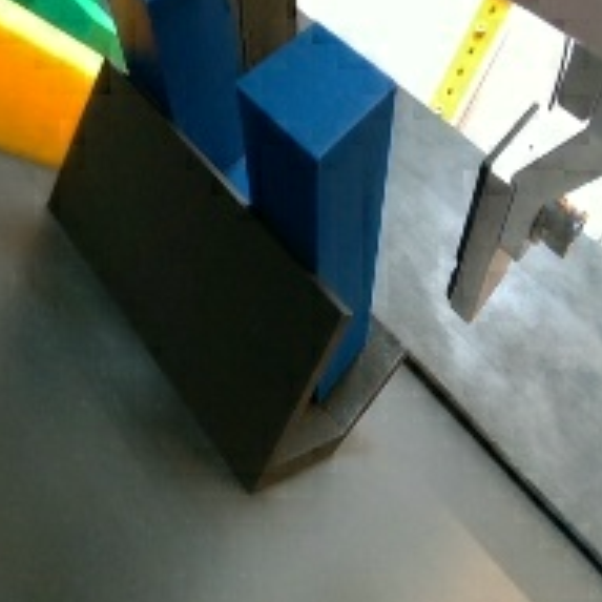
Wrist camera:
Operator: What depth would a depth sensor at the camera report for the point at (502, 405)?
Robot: 33.8 cm
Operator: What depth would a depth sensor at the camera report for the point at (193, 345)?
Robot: 15.4 cm
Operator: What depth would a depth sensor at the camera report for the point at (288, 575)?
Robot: 12.9 cm
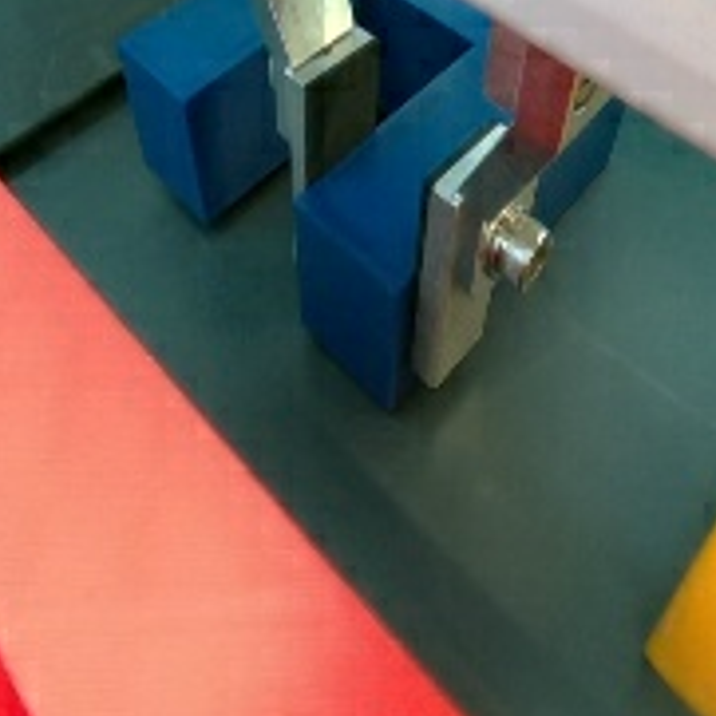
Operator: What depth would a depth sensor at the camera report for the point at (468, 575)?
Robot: 12.5 cm
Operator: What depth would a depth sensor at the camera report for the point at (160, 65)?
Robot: 18.1 cm
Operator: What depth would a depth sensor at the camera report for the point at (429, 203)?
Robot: 12.9 cm
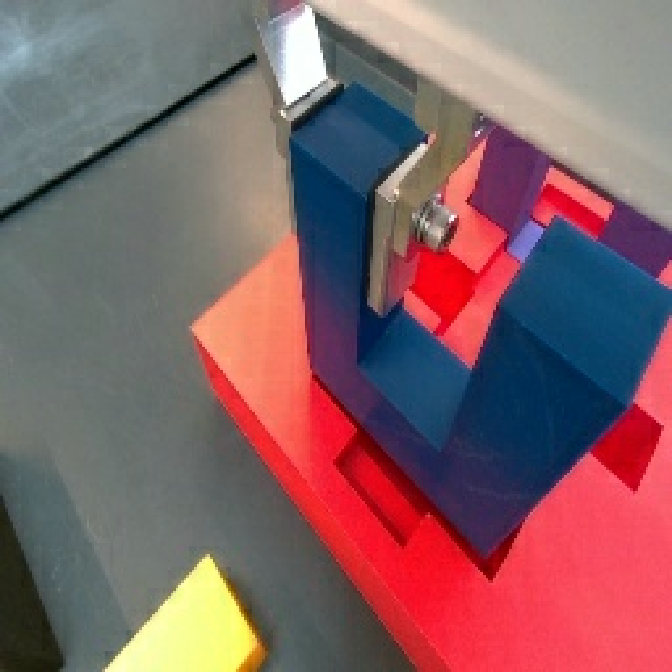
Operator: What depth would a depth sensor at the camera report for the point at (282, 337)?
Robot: 21.5 cm
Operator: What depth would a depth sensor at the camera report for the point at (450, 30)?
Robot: 7.0 cm
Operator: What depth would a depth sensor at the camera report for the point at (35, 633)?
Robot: 18.8 cm
